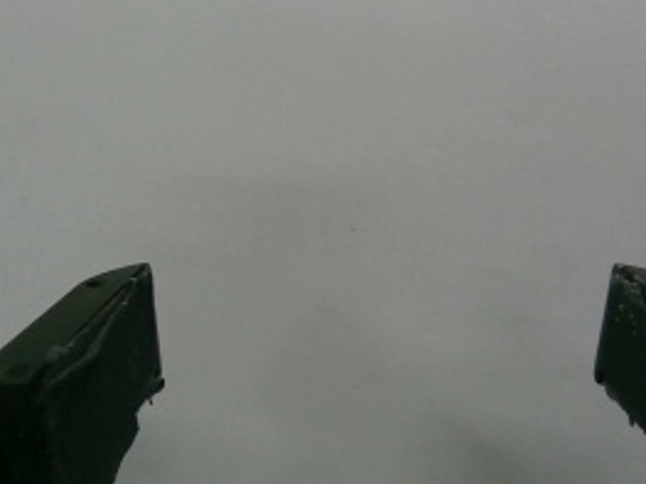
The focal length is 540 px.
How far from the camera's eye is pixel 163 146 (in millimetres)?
183

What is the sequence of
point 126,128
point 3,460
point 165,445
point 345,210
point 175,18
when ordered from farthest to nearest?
point 175,18 → point 126,128 → point 345,210 → point 165,445 → point 3,460

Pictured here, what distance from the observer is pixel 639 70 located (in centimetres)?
20.8

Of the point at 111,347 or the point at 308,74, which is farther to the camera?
the point at 308,74

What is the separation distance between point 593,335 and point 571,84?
4.15 inches

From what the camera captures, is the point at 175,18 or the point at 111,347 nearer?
the point at 111,347

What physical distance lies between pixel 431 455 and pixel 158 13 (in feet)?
0.665

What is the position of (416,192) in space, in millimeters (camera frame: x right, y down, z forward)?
(30, -16, 172)

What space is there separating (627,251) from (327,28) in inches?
5.60

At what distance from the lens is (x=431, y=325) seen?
0.476 ft

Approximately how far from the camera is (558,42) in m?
0.217

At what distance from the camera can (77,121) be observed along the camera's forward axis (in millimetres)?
190

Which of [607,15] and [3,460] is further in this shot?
[607,15]

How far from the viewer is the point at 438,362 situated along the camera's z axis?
5.48 inches

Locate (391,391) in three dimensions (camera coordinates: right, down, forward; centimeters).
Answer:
(1.8, 3.8, 13.4)

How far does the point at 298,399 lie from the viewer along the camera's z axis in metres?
0.133

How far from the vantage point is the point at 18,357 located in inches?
2.63

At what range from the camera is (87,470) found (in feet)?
0.233

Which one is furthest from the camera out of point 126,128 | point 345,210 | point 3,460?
point 126,128

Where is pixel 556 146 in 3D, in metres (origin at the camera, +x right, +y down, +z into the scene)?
(0.081, -0.033, 0.184)

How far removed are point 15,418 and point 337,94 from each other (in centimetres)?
16.1

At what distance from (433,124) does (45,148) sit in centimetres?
13.4

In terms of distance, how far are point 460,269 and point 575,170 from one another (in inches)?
2.30
